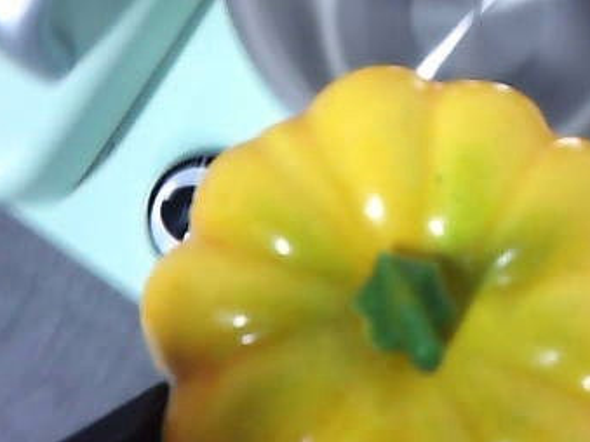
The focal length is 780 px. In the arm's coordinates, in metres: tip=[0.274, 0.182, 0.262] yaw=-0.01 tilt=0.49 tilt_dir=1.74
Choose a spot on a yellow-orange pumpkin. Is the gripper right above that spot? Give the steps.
Yellow-orange pumpkin: at (418, 343)
Spot straight below the gripper: (420, 406)
Offset right in the image ≈ 0.003 m
Offset up in the image ≈ 0.011 m
Image right, in the arm's axes = (cos(yaw), sin(yaw)) = (cos(-0.01), sin(-0.01)) = (1.000, -0.010)
Image up, in the arm's axes = (-sin(yaw), cos(yaw)) = (0.010, 1.000)
Move = offset right × image right + offset up × image up = 0.003 × (1.000, -0.010) + 0.011 × (0.010, 1.000) = (0.003, 0.011) m
New position = tip + move = (0.274, 0.182) + (0.003, 0.011) = (0.277, 0.193) m
Length of the move = √(0.003² + 0.011²) = 0.011 m
Lined up (within 0.02 m)? 0.011 < 0.02, so yes
